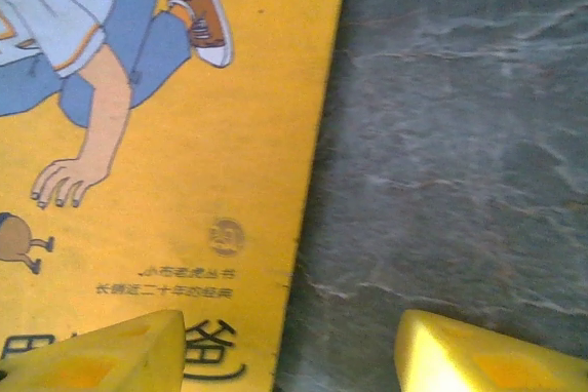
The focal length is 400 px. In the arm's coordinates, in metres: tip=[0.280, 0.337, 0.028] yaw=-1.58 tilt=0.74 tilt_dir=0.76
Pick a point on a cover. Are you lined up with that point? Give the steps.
Cover: pixel (167, 142)
Going straight down, the gripper lands at: (322, 316)
Offset right in the picture ≈ -0.030 m
Offset up in the picture ≈ 0.045 m
Picture right, in the arm's axes = (cos(yaw), sin(yaw)) = (cos(-1.58), sin(-1.58)) = (-0.009, -1.000)
Picture up, in the arm's axes = (-sin(yaw), cos(yaw)) = (1.000, -0.009)
Move = offset right · picture right + offset up · picture up = -0.030 · (-0.009, -1.000) + 0.045 · (1.000, -0.009) = (0.045, 0.030) m
Target = tip + move = (0.280, 0.337) + (0.045, 0.030) = (0.325, 0.367) m
Length of the move = √(0.045² + 0.030²) = 0.054 m
Lined up (within 0.02 m)? 0.054 ≥ 0.02, so no
